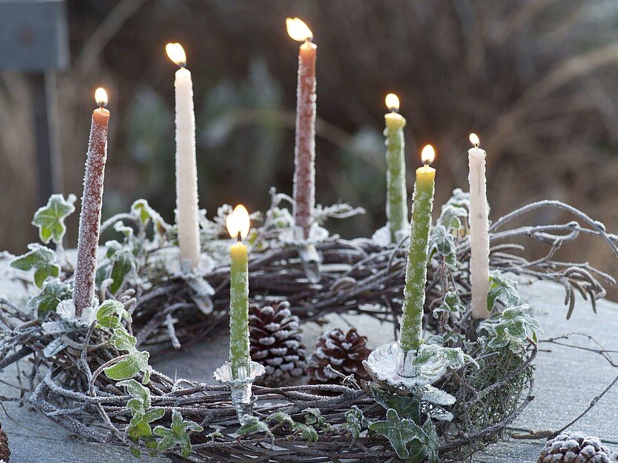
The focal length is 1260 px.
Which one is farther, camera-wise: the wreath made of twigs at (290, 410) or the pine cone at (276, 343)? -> The pine cone.
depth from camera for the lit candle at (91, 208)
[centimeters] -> 76.9cm.
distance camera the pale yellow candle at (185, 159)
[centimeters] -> 87.2cm.
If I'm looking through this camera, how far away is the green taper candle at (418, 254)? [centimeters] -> 73.2cm.
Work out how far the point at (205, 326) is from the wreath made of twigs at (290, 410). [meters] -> 0.210m.
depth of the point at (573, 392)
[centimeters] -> 86.9cm.
